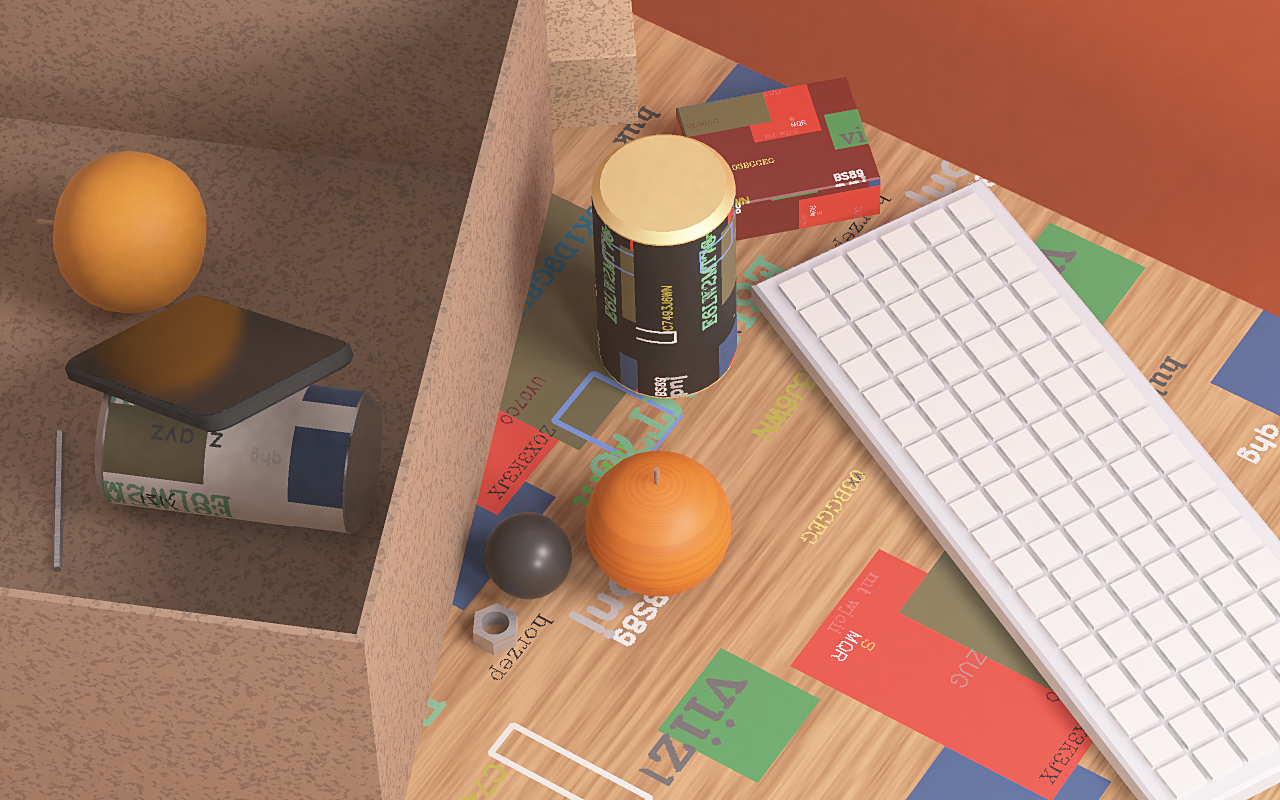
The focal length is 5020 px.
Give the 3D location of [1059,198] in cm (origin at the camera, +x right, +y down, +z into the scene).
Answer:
(24.2, -11.6, 289.6)

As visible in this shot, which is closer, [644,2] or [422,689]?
[422,689]

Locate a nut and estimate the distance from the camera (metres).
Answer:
(493,618), 2.291 metres

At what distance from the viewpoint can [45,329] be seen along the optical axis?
240.3 cm

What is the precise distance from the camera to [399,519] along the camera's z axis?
6.992 feet

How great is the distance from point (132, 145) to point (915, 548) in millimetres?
452

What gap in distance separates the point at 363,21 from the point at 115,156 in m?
0.134

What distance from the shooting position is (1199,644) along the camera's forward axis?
226.3 centimetres

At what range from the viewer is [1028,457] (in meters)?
2.326

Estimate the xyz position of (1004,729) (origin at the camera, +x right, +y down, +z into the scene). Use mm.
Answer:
(164, 148, 2254)

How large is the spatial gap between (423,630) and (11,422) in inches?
10.24

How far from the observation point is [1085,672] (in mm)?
2251

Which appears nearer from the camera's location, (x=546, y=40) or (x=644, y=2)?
(x=546, y=40)

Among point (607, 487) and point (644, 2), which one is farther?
point (644, 2)

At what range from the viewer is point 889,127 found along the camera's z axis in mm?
2942

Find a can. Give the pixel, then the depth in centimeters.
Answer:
(249,461), 228.1 centimeters

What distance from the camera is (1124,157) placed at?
2835 millimetres

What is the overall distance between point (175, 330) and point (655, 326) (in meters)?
0.221

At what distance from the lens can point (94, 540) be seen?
7.629 feet
